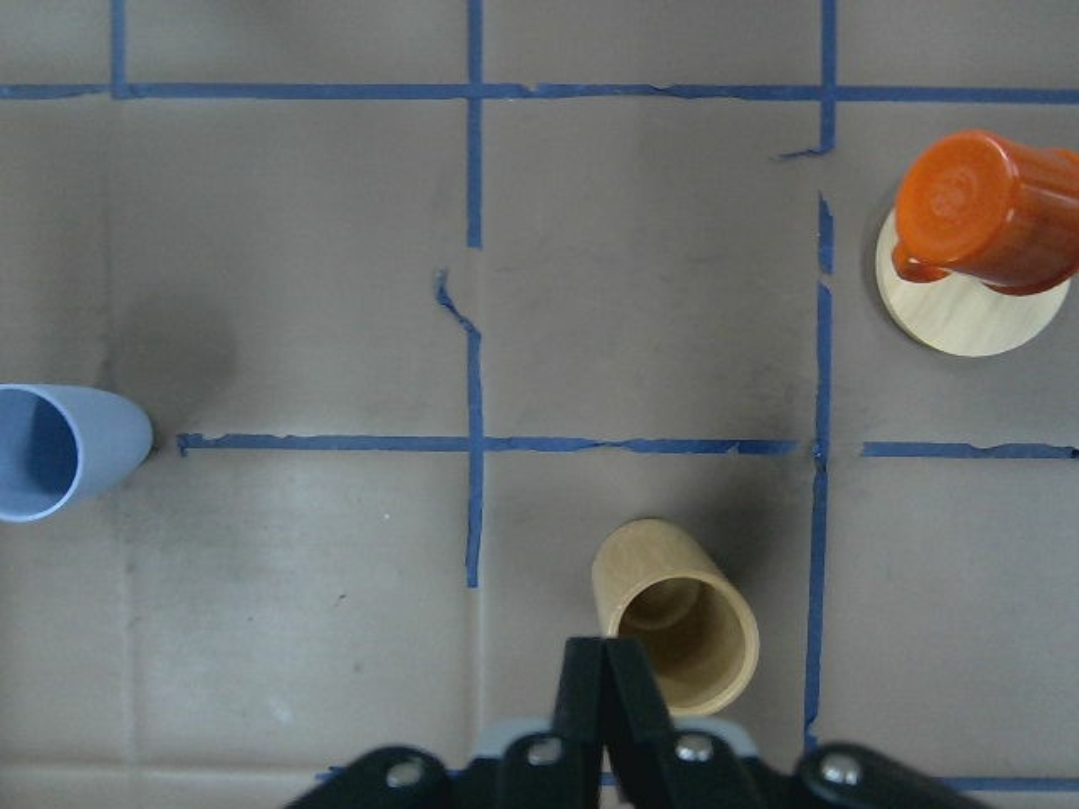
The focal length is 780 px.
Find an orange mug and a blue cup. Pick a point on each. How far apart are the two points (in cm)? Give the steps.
Orange mug: pixel (987, 203), depth ≈ 36.8 cm
Blue cup: pixel (80, 422), depth ≈ 44.2 cm
Offset across the image ≈ 48.6 cm
Depth offset = 44.2 - 36.8 = 7.4 cm
Straight-line distance = √(offset across the image² + depth offset²) = √(48.6² + 7.4²) = 49.2 cm
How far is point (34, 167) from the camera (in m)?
0.53
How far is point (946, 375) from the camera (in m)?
0.53
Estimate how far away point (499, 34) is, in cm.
51.6
